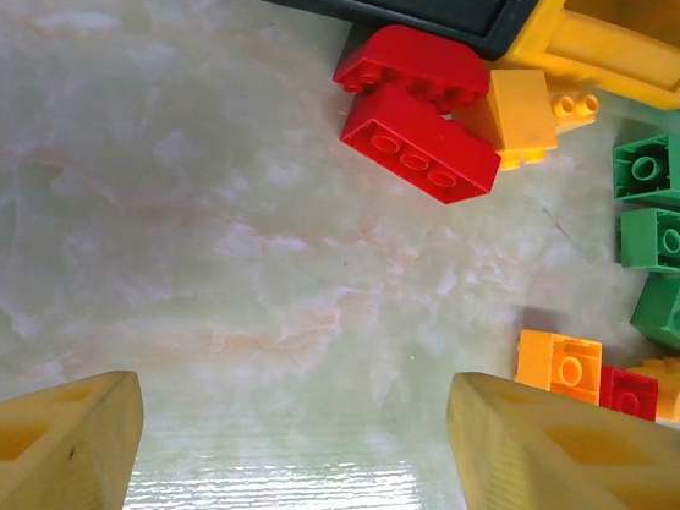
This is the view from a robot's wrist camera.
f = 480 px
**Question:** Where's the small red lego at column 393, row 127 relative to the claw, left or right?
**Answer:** right

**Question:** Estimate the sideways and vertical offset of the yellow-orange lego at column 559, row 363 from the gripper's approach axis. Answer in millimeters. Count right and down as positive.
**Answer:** +124, +97

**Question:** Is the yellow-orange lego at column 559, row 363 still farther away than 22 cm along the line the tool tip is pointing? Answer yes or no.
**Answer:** No

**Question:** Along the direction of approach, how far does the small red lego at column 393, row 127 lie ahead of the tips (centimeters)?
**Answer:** 12

